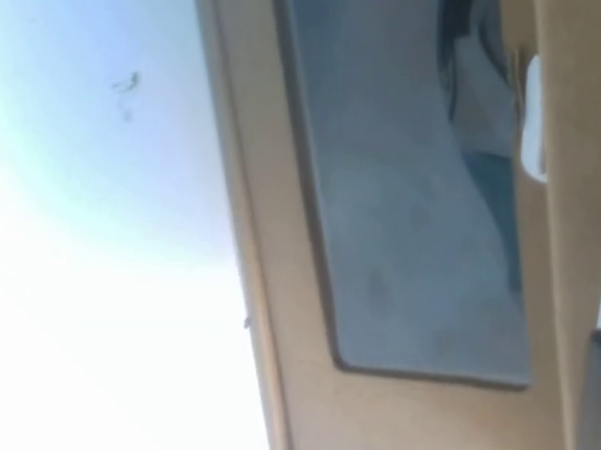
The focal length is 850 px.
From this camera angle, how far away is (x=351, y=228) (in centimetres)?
30.3

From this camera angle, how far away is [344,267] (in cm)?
30.8

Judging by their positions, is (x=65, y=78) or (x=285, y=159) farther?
(x=285, y=159)

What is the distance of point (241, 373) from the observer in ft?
1.07

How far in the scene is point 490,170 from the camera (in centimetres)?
27.2

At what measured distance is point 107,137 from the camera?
0.875 feet

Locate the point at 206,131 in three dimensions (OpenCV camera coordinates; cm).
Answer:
(-3.4, -3.4, 30.9)

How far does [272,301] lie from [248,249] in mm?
23

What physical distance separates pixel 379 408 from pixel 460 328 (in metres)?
0.05

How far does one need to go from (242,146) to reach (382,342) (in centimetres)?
8.9

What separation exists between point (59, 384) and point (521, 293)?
145 mm

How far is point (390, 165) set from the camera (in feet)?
0.95

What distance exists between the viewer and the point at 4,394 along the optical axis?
0.23 meters

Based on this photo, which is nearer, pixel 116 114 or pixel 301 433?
pixel 116 114

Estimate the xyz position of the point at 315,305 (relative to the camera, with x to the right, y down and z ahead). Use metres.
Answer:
(0.006, 0.030, 0.318)

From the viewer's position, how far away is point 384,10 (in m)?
0.28

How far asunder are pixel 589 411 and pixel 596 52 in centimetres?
5.3

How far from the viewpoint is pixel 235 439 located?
32.4 centimetres

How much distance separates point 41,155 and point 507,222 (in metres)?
0.14

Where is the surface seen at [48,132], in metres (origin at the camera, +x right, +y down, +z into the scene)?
(-0.072, -0.026, 0.247)

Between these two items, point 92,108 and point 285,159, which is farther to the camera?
point 285,159
